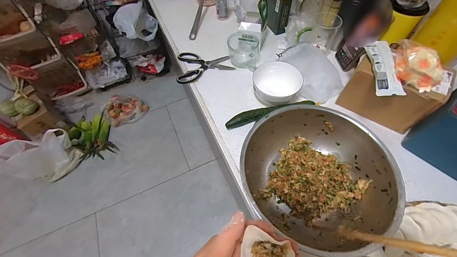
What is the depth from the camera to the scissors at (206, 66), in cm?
64.1
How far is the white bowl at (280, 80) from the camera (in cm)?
54.5
